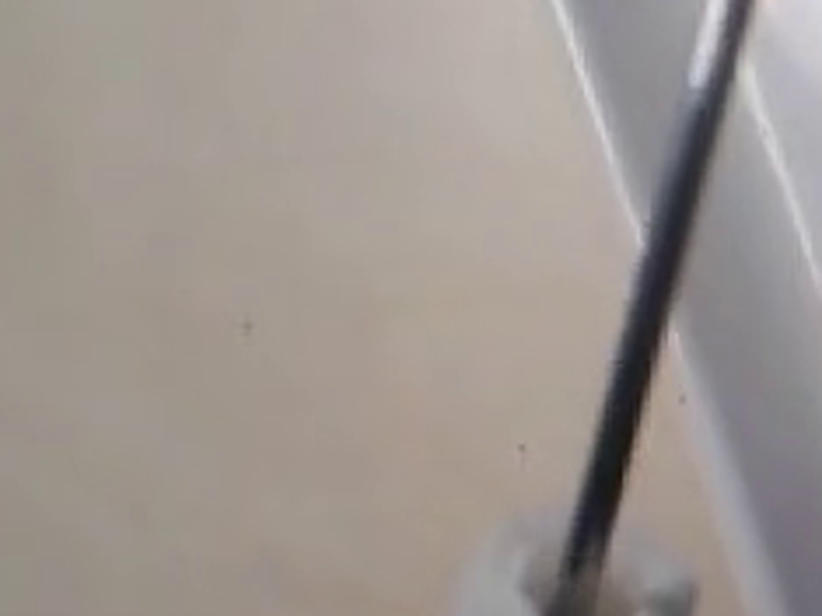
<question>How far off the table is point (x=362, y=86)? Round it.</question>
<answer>0 inches</answer>
